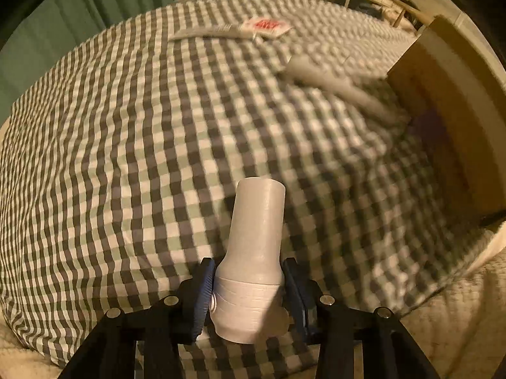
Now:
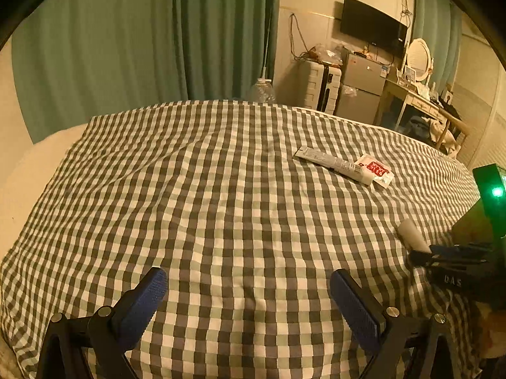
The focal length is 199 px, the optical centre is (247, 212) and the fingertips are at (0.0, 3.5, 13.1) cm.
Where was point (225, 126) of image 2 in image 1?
[109, 46]
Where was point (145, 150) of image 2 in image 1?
[51, 101]
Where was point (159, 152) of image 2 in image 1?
[60, 95]
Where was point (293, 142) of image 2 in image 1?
[171, 30]
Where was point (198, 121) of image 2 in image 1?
[88, 54]
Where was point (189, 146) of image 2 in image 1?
[78, 77]
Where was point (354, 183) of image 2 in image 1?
[232, 40]
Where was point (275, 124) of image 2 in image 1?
[154, 23]
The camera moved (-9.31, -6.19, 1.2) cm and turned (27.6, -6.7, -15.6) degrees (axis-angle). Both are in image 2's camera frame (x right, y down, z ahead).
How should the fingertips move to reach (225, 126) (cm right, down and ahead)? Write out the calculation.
Same point in image 1: (109, 46)
Lens distortion: too large to triangulate
Estimated depth ≈ 29.5 cm
Right of the camera ≈ -3.6 cm
Down from the camera ≈ -13.8 cm
From the fingertips = (right, down, depth) − fingertips = (-3.6, -13.8, 29.5) − (0.0, 3.5, 13.1) = (-3.6, -17.3, 16.4) cm
Between the fingers? no
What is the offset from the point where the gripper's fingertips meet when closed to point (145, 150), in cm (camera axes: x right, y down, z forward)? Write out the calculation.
Same point in image 1: (51, 101)
Lens distortion: too large to triangulate
Estimated depth ≈ 26.3 cm
Right of the camera ≈ -15.5 cm
Down from the camera ≈ -9.4 cm
From the fingertips = (right, down, depth) − fingertips = (-15.5, -9.4, 26.3) − (0.0, 3.5, 13.1) = (-15.5, -12.9, 13.2) cm
Between the fingers? no
